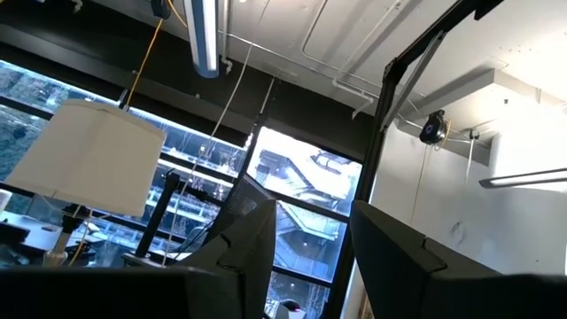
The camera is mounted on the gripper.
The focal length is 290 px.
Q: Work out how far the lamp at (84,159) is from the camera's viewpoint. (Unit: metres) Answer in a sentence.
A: The camera sees the lamp at (84,159) at a depth of 0.546 metres.
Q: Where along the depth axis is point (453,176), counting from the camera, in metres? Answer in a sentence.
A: In camera coordinates, point (453,176) has a depth of 3.449 metres.
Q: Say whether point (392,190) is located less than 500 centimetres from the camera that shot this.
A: Yes
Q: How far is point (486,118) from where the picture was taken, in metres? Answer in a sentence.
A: The range from the camera to point (486,118) is 3.203 metres.
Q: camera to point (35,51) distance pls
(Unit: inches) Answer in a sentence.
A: Point (35,51) has a depth from the camera of 124.8 inches.
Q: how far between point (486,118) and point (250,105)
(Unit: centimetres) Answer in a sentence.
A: The 3D distance between point (486,118) and point (250,105) comes to 278.3 centimetres.
